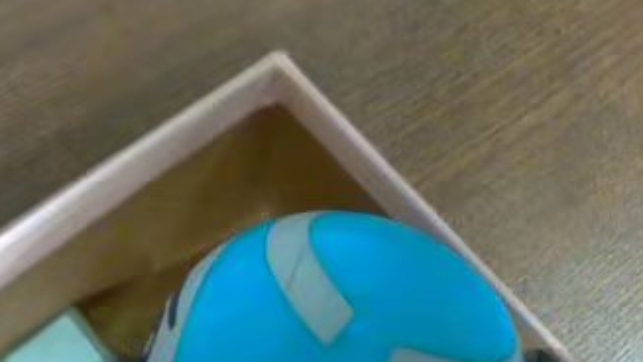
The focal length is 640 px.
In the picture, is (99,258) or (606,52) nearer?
(99,258)

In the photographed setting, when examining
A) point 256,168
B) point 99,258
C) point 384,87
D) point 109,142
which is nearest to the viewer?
point 99,258

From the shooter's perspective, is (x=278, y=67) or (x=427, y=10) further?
(x=427, y=10)

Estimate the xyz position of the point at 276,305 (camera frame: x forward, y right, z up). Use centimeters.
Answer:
(8.3, -0.6, -1.6)

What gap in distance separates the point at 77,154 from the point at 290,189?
0.099m

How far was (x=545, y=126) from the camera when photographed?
0.814 feet

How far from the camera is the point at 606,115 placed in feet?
0.832

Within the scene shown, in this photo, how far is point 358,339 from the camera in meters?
0.080

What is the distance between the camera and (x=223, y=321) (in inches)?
3.25

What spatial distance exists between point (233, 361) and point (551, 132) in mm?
201

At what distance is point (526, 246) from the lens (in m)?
0.228

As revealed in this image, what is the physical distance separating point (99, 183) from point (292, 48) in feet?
0.483

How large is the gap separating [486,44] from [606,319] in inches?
4.59

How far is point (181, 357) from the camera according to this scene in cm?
8.1

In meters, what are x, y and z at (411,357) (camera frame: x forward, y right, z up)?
(0.079, 0.011, -0.022)

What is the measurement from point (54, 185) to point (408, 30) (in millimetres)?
147

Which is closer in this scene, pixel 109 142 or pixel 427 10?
pixel 109 142

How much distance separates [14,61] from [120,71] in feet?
0.126

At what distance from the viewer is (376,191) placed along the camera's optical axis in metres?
0.125

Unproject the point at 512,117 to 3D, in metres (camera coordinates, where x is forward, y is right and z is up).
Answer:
(0.249, 0.075, 0.025)

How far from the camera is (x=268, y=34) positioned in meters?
0.252

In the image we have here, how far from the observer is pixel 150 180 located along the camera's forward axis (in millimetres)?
124

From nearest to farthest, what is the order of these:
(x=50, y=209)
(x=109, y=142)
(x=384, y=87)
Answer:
(x=50, y=209) < (x=109, y=142) < (x=384, y=87)
